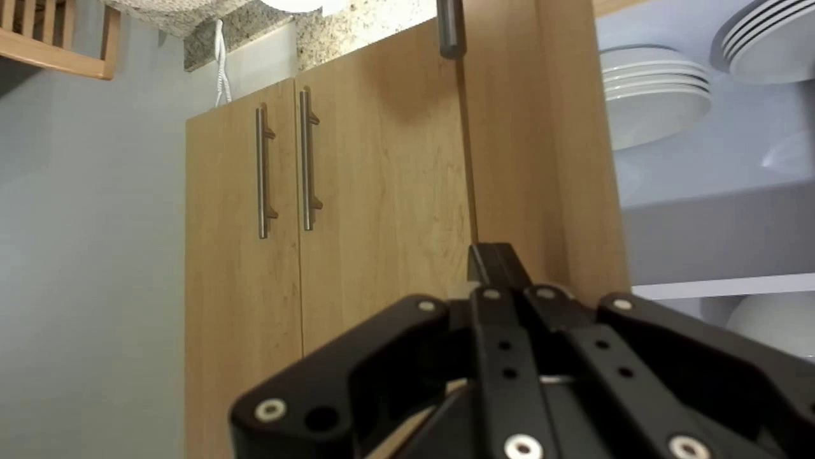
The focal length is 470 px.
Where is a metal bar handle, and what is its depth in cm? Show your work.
Location: (309, 120)
Opposite edges: (307, 86), (313, 225)
Size in pixels = sqrt((313 - 307)^2 + (225 - 86)^2) = 139 px
True size ≈ 21.5 cm
Depth = focal length * true size / size in pixels = 470 * 21.5 / 139 = 72.7 cm
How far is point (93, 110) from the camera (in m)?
1.78
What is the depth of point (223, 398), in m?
0.73
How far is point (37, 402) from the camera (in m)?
1.78
